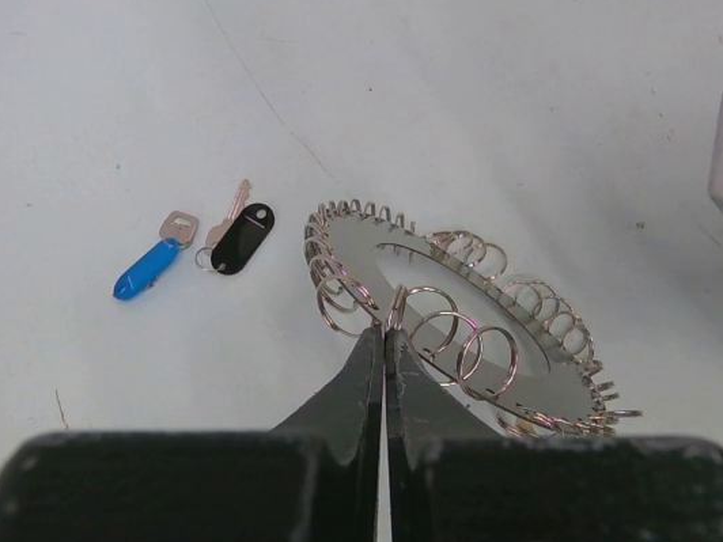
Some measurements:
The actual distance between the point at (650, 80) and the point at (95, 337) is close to 361mm.
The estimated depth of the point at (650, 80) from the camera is 304mm.
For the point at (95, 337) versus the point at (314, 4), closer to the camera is the point at (95, 337).
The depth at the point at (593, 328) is 262mm.
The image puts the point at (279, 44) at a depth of 375mm.
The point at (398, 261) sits 293mm from the camera.
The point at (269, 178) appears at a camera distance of 336mm.
